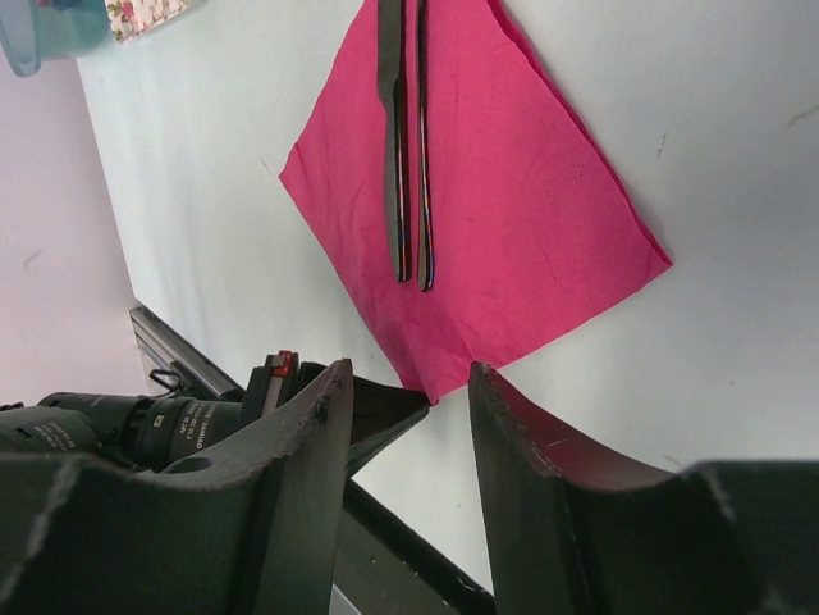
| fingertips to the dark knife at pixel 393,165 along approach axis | 155 mm |
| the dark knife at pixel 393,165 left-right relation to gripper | left |
